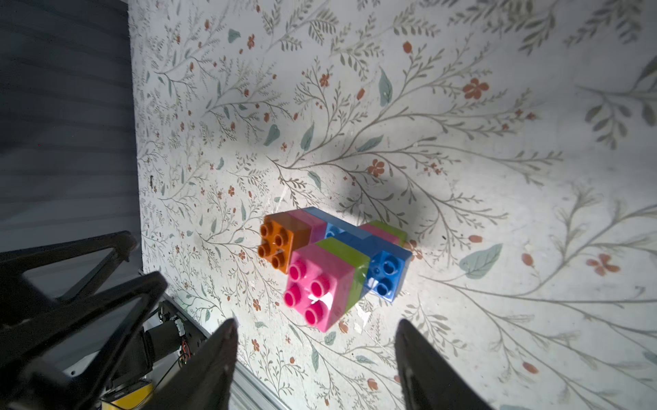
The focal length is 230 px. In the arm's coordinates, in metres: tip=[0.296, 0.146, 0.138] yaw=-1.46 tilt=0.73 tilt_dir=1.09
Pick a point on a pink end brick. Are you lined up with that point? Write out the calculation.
Pink end brick: at (320, 275)
Going straight down, the gripper lands at: (387, 273)
Gap right in the picture: about -0.014 m
Gap up in the picture: about 0.013 m
Picture right, in the arm's axes = (cos(yaw), sin(yaw)) = (cos(-1.46), sin(-1.46)) = (0.111, -0.994)
Picture up, in the arm's axes = (-sin(yaw), cos(yaw)) = (0.994, 0.111)
Move = gap right * picture right + gap up * picture up = -0.014 * (0.111, -0.994) + 0.013 * (0.994, 0.111) = (0.011, 0.015) m
Goal = tip + move = (0.296, 0.146) + (0.011, 0.015) = (0.307, 0.161) m
Length of the move = sqrt(0.011^2 + 0.015^2) = 0.019 m
Lined up (within 0.02 m)? 0.019 < 0.02, so yes
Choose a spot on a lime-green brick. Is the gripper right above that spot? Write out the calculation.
Lime-green brick: at (384, 227)
Going straight down, the gripper lands at: (387, 273)
Gap right in the picture: about -0.021 m
Gap up in the picture: about 0.019 m
Picture right, in the arm's axes = (cos(yaw), sin(yaw)) = (cos(-1.46), sin(-1.46)) = (0.111, -0.994)
Picture up, in the arm's axes = (-sin(yaw), cos(yaw)) = (0.994, 0.111)
Move = gap right * picture right + gap up * picture up = -0.021 * (0.111, -0.994) + 0.019 * (0.994, 0.111) = (0.017, 0.023) m
Goal = tip + move = (0.296, 0.146) + (0.017, 0.023) = (0.313, 0.169) m
Length of the move = sqrt(0.017^2 + 0.023^2) = 0.029 m
Lined up (within 0.02 m)? 0.029 >= 0.02, so no
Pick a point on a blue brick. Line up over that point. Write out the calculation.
Blue brick: at (336, 225)
Going straight down, the gripper lands at: (387, 273)
Gap right in the picture: about -0.041 m
Gap up in the picture: about 0.026 m
Picture right, in the arm's axes = (cos(yaw), sin(yaw)) = (cos(-1.46), sin(-1.46)) = (0.111, -0.994)
Picture up, in the arm's axes = (-sin(yaw), cos(yaw)) = (0.994, 0.111)
Move = gap right * picture right + gap up * picture up = -0.041 * (0.111, -0.994) + 0.026 * (0.994, 0.111) = (0.021, 0.044) m
Goal = tip + move = (0.296, 0.146) + (0.021, 0.044) = (0.317, 0.190) m
Length of the move = sqrt(0.021^2 + 0.044^2) = 0.049 m
Lined up already (within 0.02 m)? 0.049 >= 0.02, so no
